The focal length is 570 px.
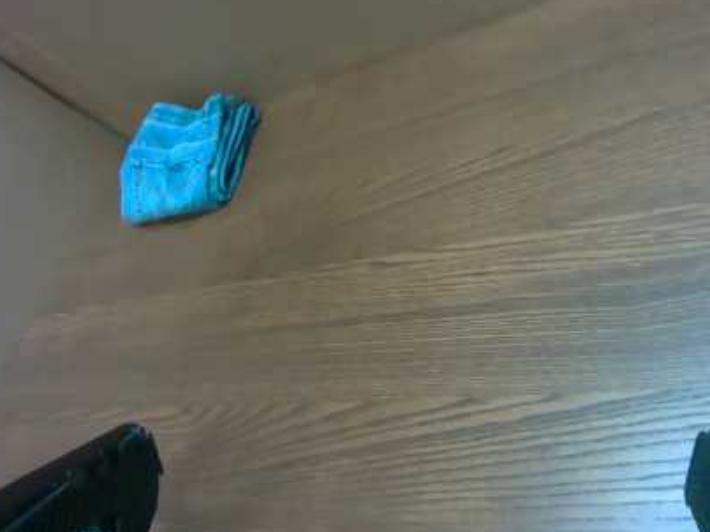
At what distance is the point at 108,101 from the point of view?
1075 millimetres

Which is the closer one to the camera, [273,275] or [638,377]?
[638,377]

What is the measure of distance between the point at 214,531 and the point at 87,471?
54.8 centimetres

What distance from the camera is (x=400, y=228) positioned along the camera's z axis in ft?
2.110

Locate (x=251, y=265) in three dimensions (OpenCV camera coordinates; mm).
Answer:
(-132, -2, 768)

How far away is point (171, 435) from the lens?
0.679 m

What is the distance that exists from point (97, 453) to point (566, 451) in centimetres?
40.1

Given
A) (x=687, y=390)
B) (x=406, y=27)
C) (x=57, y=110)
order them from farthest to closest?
(x=57, y=110) > (x=406, y=27) > (x=687, y=390)

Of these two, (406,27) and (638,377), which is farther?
(406,27)

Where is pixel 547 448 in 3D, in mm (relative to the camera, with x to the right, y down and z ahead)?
(147, 140, 427)

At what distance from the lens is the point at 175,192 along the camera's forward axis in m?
0.896

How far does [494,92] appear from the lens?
67.5 centimetres

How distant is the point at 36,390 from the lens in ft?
2.969

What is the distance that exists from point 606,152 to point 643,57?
132 millimetres

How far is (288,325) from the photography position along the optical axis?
2.183 feet

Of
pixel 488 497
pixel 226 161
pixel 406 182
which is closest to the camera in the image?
pixel 488 497

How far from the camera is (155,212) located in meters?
0.917

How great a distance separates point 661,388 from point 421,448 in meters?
0.200

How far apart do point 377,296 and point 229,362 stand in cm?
20.2

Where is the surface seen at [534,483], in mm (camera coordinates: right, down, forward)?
(135, 163, 419)

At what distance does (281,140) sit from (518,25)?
391 mm

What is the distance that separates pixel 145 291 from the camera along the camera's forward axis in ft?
2.890

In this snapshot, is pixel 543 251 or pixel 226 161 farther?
pixel 226 161
